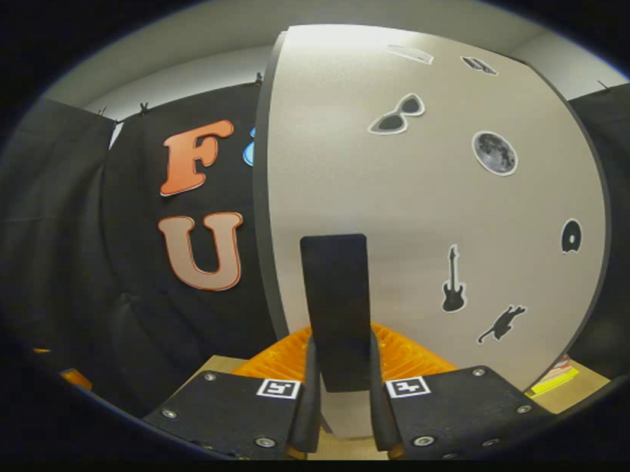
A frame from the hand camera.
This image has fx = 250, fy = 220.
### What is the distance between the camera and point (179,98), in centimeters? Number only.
78.1

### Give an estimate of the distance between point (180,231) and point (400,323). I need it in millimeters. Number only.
790

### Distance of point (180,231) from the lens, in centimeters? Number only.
74.0

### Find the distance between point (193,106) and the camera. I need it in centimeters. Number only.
75.1

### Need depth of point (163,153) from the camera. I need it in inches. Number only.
29.0

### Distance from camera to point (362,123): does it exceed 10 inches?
No.

